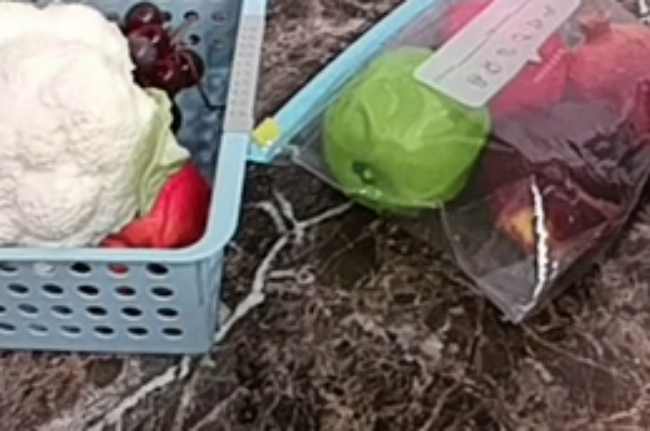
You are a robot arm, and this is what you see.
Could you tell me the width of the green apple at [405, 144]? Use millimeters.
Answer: Approx. 69mm
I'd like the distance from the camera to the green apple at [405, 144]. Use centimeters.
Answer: Approx. 36.7cm
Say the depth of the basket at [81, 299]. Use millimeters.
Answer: Approx. 325mm
